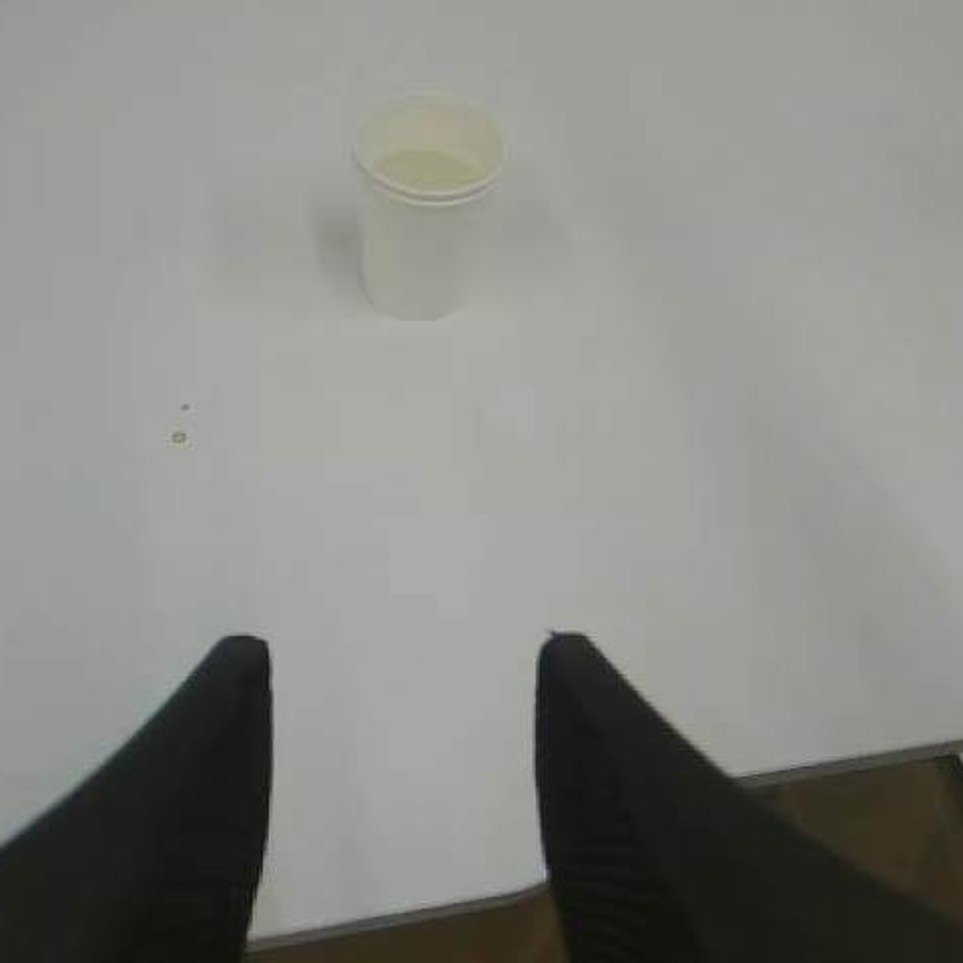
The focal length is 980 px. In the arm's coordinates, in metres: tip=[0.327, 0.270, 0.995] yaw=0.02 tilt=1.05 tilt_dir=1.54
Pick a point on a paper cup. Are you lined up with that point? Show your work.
Paper cup: at (426, 209)
Going straight down, the gripper lands: below the image
Offset right in the image ≈ 0.025 m
Offset up in the image ≈ 0.301 m
Image right, in the arm's axes = (cos(yaw), sin(yaw)) = (cos(0.02), sin(0.02)) = (1.000, 0.020)
Image up, in the arm's axes = (-sin(yaw), cos(yaw)) = (-0.020, 1.000)
Move = offset right · image right + offset up · image up = 0.025 · (1.000, 0.020) + 0.301 · (-0.020, 1.000) = (0.019, 0.301) m
Goal = tip + move = (0.327, 0.270) + (0.019, 0.301) = (0.346, 0.571) m
Distance to move = √(0.019² + 0.301²) = 0.302 m
Lined up (within 0.02 m)? 0.302 ≥ 0.02, so no
